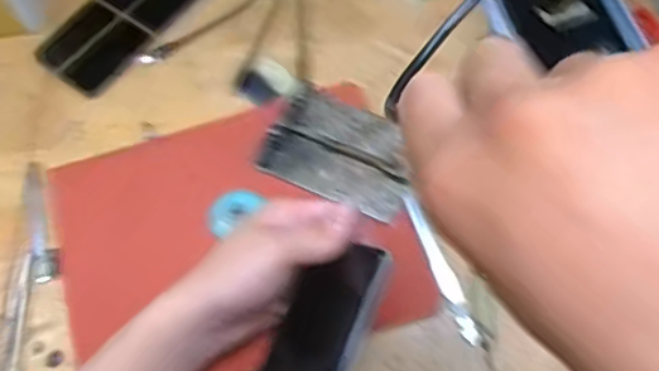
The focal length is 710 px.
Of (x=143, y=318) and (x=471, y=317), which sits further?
(x=471, y=317)

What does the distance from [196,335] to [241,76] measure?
0.244 metres

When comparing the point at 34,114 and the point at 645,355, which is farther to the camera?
the point at 34,114

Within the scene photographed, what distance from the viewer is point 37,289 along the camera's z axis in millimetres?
523

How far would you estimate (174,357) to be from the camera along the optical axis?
0.426 meters

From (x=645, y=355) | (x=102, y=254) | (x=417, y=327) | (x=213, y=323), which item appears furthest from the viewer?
(x=102, y=254)

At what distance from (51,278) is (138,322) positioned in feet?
0.449

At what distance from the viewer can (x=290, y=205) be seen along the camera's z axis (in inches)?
17.70

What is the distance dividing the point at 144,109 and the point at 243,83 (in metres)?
0.082

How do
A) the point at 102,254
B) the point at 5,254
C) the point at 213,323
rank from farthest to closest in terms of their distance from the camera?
the point at 102,254
the point at 5,254
the point at 213,323

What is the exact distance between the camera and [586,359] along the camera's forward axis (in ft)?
0.562

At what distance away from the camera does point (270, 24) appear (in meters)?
0.612

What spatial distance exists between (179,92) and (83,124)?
82 millimetres

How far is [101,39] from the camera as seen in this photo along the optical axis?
2.031 feet

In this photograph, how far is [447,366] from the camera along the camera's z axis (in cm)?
46.4

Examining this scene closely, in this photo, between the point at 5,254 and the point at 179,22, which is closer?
the point at 5,254

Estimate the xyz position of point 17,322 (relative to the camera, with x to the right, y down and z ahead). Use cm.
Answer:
(-22.6, 9.9, 51.2)

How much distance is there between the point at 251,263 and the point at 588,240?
0.280 meters

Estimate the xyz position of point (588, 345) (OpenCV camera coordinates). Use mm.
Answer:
(63, 39, 169)

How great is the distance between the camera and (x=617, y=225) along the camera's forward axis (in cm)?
15.6

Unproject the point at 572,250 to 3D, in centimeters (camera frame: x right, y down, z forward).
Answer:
(5.6, 1.5, 16.2)

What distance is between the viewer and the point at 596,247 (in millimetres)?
159

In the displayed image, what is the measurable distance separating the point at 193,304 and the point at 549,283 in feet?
0.936
